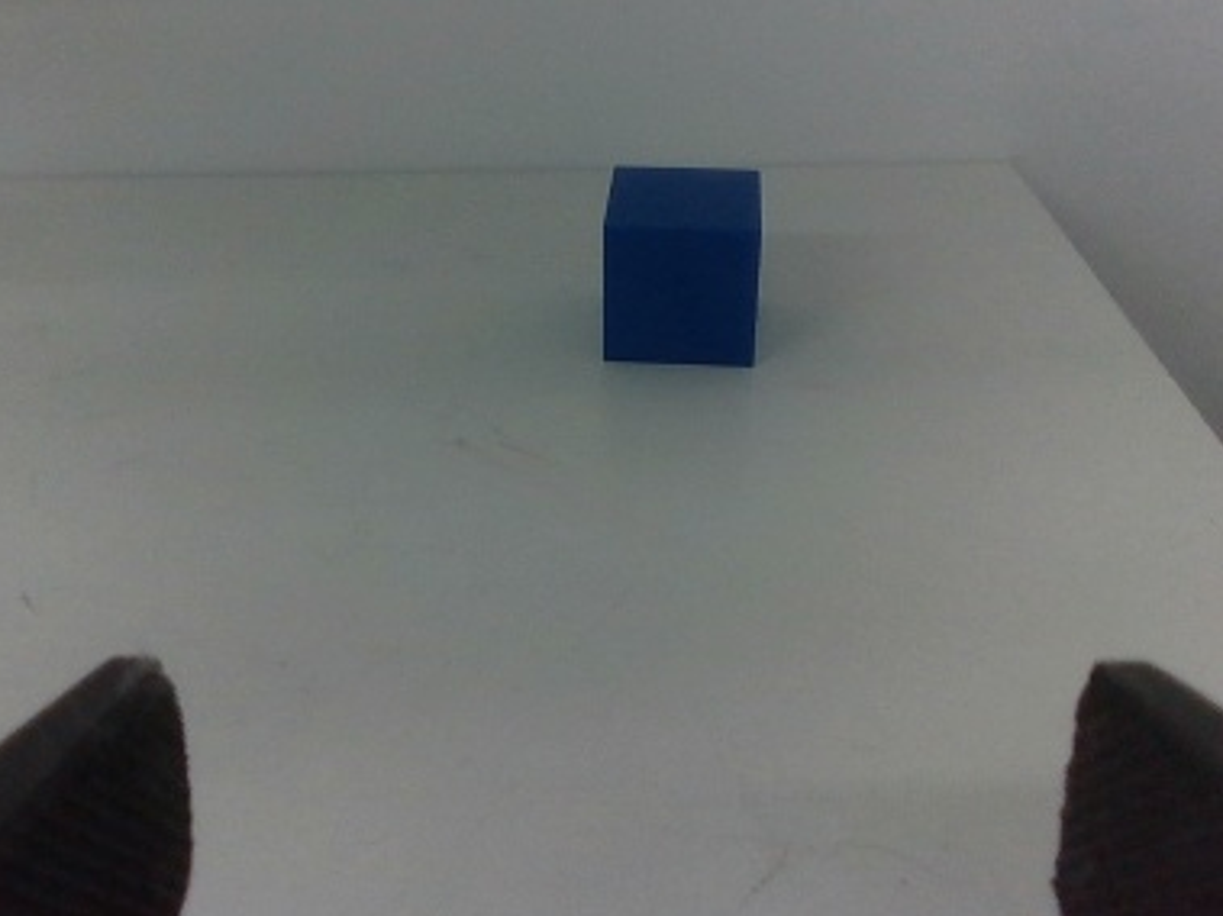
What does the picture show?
A single block sits on a pale, lightly scuffed surface near a wall, with two dark gripper fingers at the lower corners.
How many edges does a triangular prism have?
A triangular prism has nine edges.
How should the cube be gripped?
Centre the open fingers around it and close them gently on two opposite side faces.
Teleop here, how wide is the blue cube at [682, 266] so I can set the jaws? Tell me briefly.
Roughly 5 cm.
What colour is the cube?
Dark blue.
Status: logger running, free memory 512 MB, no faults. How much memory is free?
The free memory is 512 MB.
